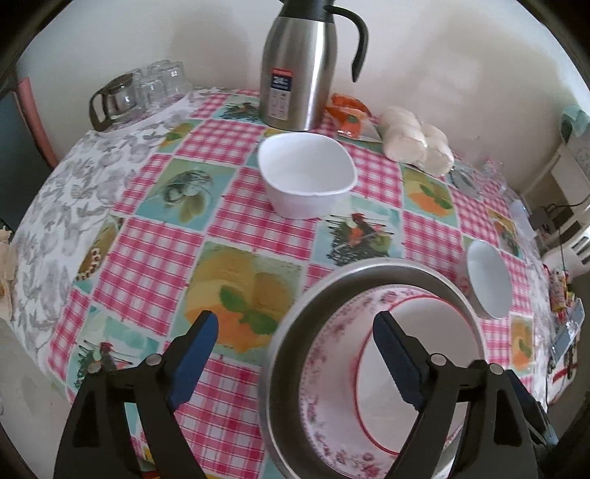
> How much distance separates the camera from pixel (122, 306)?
~19.4 centimetres
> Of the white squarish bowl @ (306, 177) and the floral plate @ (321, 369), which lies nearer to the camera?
the floral plate
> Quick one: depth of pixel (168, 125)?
~34.8 centimetres
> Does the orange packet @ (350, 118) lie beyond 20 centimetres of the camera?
yes
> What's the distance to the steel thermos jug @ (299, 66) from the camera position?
~25.8 centimetres
